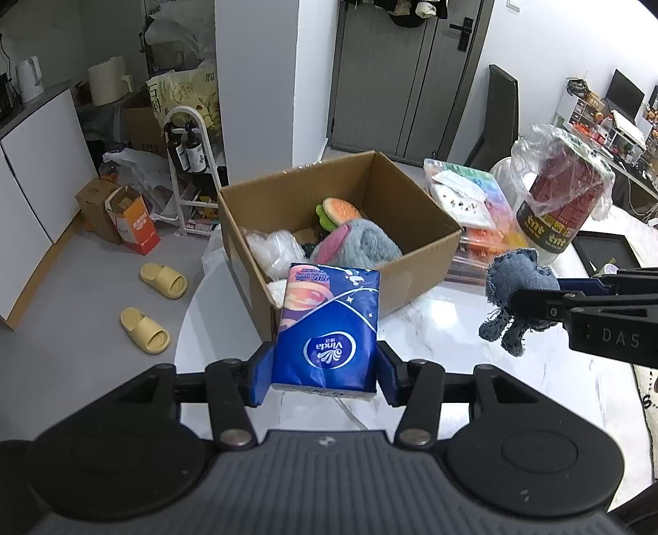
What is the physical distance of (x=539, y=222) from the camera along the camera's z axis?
0.347 metres

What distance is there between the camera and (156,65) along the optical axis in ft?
4.923

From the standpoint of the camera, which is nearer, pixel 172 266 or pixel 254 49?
pixel 254 49

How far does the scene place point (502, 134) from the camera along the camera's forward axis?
1280 millimetres

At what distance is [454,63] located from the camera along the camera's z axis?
129.6 cm

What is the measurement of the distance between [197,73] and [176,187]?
47.3 cm

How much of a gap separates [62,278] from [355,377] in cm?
163.2

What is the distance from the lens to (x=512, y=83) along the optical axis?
1.001 meters

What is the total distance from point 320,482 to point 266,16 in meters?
0.932

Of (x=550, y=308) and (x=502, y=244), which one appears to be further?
(x=502, y=244)

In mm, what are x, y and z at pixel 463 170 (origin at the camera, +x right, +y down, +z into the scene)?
(224, -169, 443)

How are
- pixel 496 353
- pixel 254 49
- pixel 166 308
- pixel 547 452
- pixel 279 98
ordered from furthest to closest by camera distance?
pixel 166 308
pixel 279 98
pixel 254 49
pixel 496 353
pixel 547 452

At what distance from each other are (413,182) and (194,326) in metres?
0.287

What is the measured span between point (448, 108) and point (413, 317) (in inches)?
67.04

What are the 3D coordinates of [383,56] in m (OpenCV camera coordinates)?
(0.320, -1.213, 1.364)

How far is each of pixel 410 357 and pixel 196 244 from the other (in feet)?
3.952

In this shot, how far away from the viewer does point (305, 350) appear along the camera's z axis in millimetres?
142

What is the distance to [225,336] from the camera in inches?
11.84

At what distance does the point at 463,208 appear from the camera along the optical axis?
364 mm

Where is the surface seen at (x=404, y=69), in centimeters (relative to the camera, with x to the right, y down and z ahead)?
(44.5, -115.8, 140.0)

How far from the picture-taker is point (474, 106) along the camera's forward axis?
1.462 m

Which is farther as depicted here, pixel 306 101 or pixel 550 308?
pixel 306 101

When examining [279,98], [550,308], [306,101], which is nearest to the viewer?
[550,308]
